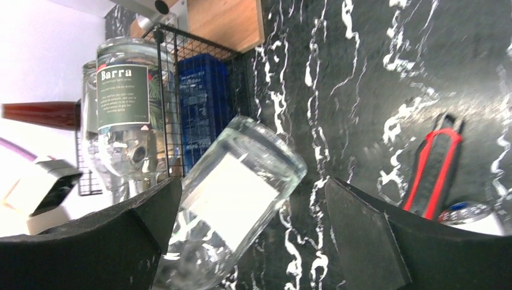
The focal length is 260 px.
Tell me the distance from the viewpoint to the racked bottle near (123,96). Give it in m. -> 0.290m.
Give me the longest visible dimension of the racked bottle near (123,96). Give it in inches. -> 6.6in.
